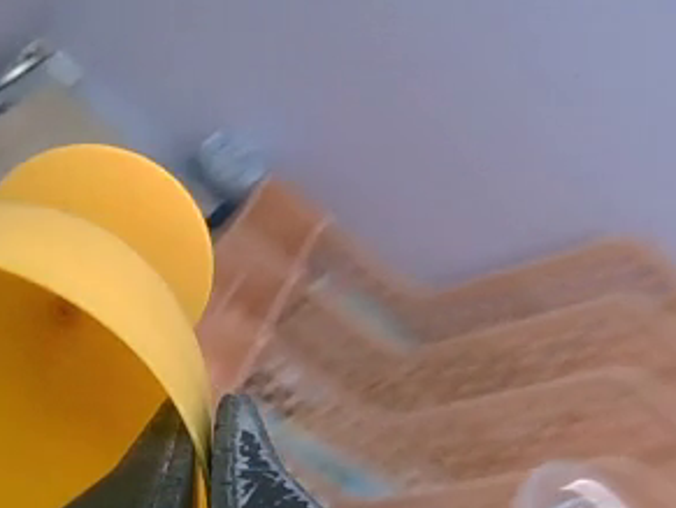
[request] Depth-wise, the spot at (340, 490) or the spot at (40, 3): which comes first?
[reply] The spot at (340, 490).
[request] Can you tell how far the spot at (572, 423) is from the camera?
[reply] 64.2 centimetres.
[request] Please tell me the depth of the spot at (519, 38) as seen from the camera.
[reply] 69.3 centimetres.
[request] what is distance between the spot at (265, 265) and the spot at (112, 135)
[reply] 20.7 centimetres.
